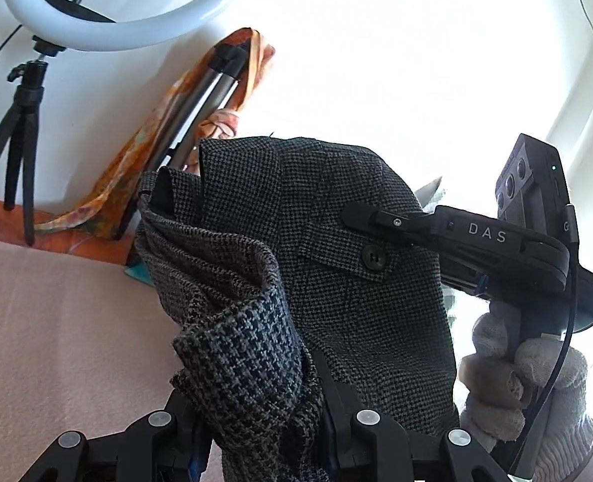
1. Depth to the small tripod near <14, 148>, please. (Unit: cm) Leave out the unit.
20.5
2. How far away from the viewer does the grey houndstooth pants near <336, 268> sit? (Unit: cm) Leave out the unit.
19.1
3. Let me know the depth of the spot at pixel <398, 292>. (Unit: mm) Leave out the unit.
189
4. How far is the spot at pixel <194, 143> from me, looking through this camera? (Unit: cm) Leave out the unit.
29.9
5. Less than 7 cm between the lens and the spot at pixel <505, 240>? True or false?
False
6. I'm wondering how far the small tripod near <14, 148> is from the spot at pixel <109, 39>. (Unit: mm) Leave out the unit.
147
